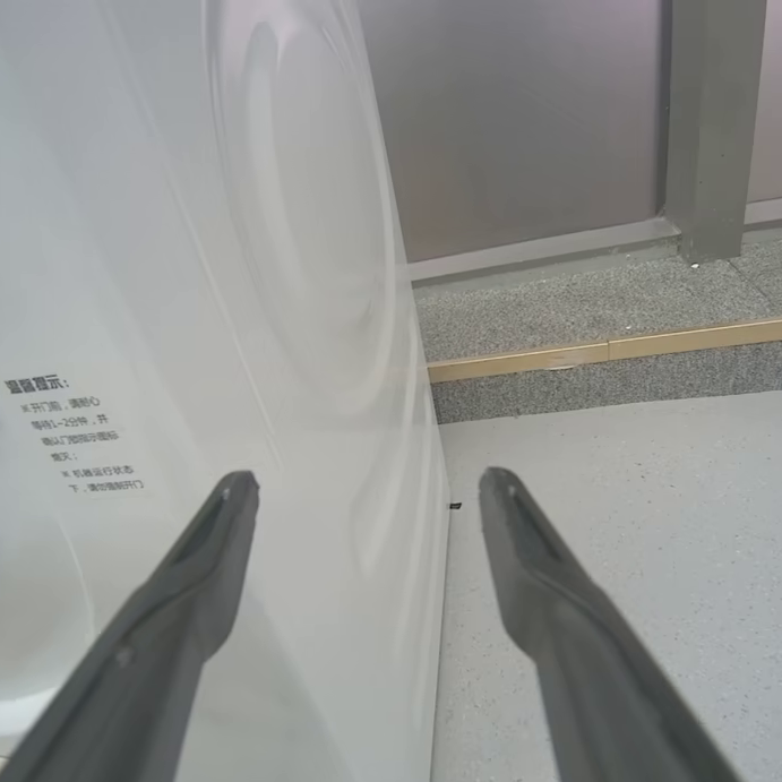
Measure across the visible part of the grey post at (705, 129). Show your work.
Real size ≈ 12.8 cm
Opposite edges: (667, 129), (753, 131)
Size in the image = √((753 - 667)² + (131 - 129)²) = 86 px
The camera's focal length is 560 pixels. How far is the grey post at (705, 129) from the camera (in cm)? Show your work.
Depth = focal length × real size / size in the image = 560 × 12.8 / 86 = 83.3 cm
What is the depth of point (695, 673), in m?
0.519
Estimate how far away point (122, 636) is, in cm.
7.0
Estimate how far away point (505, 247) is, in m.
1.076
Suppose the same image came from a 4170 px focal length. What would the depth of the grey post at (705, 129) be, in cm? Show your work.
Depth = focal length × real size / size in the image = 4170 × 12.8 / 86 = 620.7 cm
